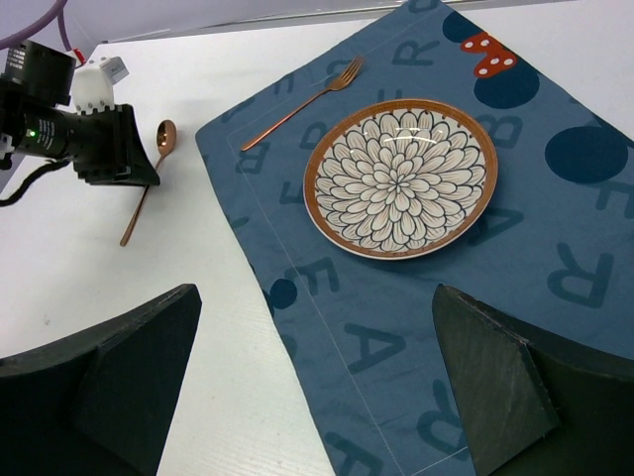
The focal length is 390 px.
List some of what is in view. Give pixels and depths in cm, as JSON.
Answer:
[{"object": "spoon", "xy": [149, 188], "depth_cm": 58.4}, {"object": "fork", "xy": [340, 81], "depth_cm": 55.3}, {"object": "plate", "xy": [401, 178], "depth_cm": 44.4}]

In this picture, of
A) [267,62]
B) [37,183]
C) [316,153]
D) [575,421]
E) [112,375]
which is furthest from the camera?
[37,183]

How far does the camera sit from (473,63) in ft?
1.62

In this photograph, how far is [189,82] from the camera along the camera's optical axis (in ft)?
2.20

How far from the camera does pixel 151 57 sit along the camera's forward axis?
751 mm

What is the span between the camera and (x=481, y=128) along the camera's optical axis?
0.41 m

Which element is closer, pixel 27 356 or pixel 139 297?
pixel 27 356

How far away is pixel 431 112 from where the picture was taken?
0.45 meters

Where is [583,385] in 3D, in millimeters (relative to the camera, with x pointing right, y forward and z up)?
(44, 63, -24)

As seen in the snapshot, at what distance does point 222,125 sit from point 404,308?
1.284 feet

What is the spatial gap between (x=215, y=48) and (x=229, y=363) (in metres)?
0.55

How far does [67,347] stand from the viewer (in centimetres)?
8.5

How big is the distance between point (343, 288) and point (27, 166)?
2.201 ft

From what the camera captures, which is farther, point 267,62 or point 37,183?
point 37,183

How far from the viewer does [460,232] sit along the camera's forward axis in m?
0.37

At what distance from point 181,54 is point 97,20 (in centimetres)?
25.3

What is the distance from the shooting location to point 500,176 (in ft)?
1.36

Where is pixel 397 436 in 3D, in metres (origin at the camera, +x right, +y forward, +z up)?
(0.073, 0.337, -0.174)
